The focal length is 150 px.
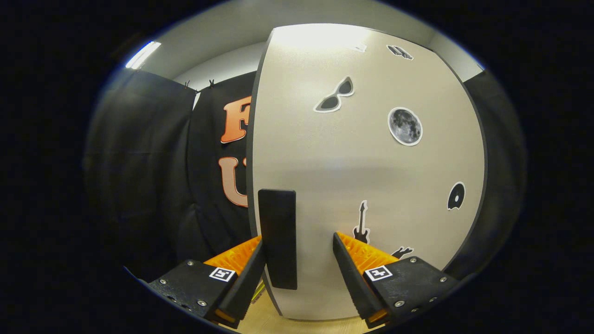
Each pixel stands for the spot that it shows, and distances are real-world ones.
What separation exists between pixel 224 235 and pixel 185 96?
3.849 ft

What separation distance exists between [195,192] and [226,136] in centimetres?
44.7

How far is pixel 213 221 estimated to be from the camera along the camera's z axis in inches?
30.95

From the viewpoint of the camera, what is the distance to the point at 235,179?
0.777 m

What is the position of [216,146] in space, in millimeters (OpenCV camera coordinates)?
(-509, -186, 809)

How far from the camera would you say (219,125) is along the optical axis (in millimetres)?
815

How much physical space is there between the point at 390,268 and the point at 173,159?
1087 mm

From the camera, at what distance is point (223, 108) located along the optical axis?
818 millimetres

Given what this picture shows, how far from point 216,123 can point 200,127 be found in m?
0.144

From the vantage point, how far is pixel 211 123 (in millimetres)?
823

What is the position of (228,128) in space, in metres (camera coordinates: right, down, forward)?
(-0.434, -0.308, 0.802)

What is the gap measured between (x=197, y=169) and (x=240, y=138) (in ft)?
1.219

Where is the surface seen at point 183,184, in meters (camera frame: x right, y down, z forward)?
(-0.741, 0.085, 0.743)

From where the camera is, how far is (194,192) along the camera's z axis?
0.778 metres

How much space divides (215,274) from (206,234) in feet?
3.150

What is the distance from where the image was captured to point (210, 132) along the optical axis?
0.819m

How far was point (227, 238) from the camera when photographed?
794 millimetres

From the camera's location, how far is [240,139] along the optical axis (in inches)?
30.85
